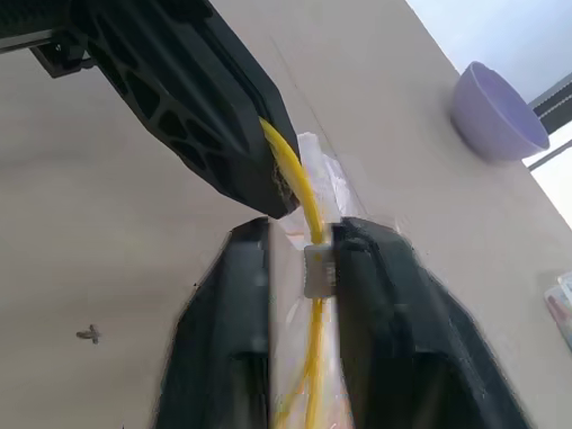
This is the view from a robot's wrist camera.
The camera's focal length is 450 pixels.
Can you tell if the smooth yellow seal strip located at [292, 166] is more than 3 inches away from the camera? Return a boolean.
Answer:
True
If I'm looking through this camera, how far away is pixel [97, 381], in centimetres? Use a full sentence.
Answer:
From the viewpoint of this photo, pixel [97, 381] is 15 centimetres away.
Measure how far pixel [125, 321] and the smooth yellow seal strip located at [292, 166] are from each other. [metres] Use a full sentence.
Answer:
A straight line from pixel [125, 321] to the smooth yellow seal strip located at [292, 166] would be 0.10 metres long.
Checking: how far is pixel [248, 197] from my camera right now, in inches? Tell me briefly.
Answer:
Looking through the camera, pixel [248, 197] is about 5 inches away.
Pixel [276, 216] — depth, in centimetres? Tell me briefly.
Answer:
Pixel [276, 216] appears at a camera distance of 12 centimetres.
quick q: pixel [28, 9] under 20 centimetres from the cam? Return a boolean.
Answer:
True
